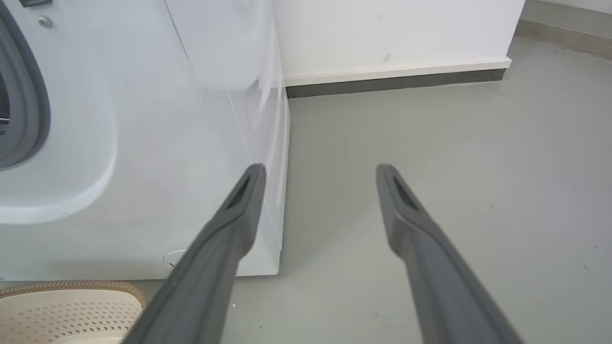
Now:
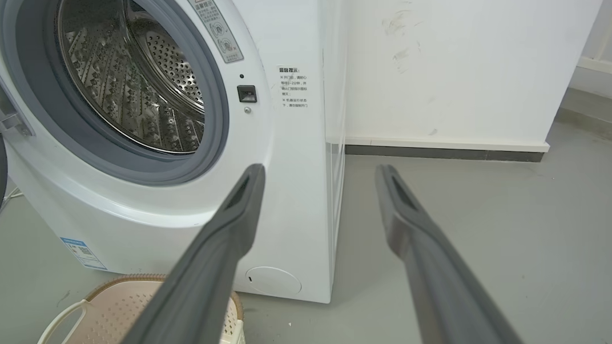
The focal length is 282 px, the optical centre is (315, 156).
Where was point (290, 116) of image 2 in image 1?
[104, 16]
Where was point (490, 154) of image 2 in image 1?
[449, 78]
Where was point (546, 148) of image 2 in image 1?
[507, 63]
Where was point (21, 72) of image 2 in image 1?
out of view
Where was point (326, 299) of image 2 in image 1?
[274, 270]
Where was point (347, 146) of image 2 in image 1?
[289, 89]
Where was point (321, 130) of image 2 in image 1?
[169, 36]
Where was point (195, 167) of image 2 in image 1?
[21, 136]
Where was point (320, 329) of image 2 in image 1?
[270, 306]
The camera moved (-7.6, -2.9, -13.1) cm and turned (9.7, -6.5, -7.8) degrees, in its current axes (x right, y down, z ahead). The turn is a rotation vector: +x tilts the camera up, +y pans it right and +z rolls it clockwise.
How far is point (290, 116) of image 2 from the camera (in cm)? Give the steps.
Match in image 1: (104, 16)
Lens distortion: small
With the camera's turn undone = (104, 16) rotated by (-9.7, 6.5, 7.8) degrees = (177, 57)
Parallax in x = 177 - 290 = -113 px
Pixels from centre = 177 - 315 = -138 px
Depth = (focal length * move right - pixels from centre * move ahead) / parallax = (282 * (-7.6) - (-138) * (-13.1)) / (-113) = (-2143.2 - 1807.8) / (-113) = -3951 / (-113) = 35.0 cm
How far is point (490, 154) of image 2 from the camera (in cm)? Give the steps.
Match in image 1: (449, 78)
Lens distortion: small
With the camera's turn undone = (449, 78) rotated by (-9.7, 6.5, 7.8) degrees = (493, 146)
Parallax in y = 146 - 154 = -8 px, too small to triangulate
Depth by eye ~ 98.4 cm
